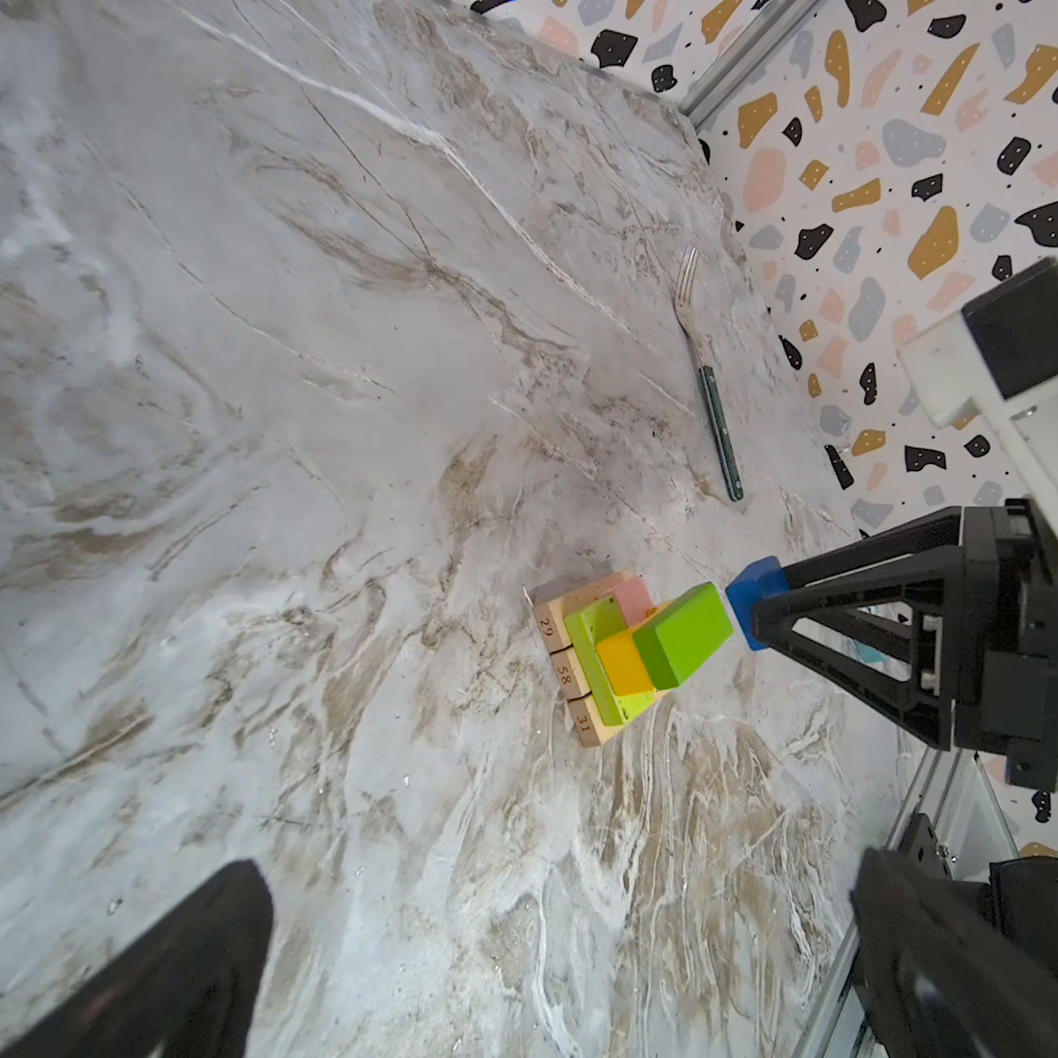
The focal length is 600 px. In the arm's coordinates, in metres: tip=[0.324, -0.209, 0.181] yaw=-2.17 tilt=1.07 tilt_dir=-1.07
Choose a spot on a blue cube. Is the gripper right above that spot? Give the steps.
Blue cube: at (746, 593)
Spot straight below the gripper: (255, 875)
Gap right in the image ≈ 0.147 m
Gap up in the image ≈ 0.100 m
Image right, in the arm's axes = (cos(yaw), sin(yaw)) = (cos(-2.17), sin(-2.17)) = (-0.564, -0.826)
Image up, in the arm's axes = (-sin(yaw), cos(yaw)) = (0.826, -0.564)
Move = gap right * image right + gap up * image up = 0.147 * (-0.564, -0.826) + 0.100 * (0.826, -0.564) = (0.000, -0.178) m
Target = tip + move = (0.324, -0.209) + (0.000, -0.178) = (0.324, -0.387) m
Distance to move = sqrt(0.000^2 + (-0.178)^2) = 0.178 m
Lined up (within 0.02 m)? 0.178 >= 0.02, so no
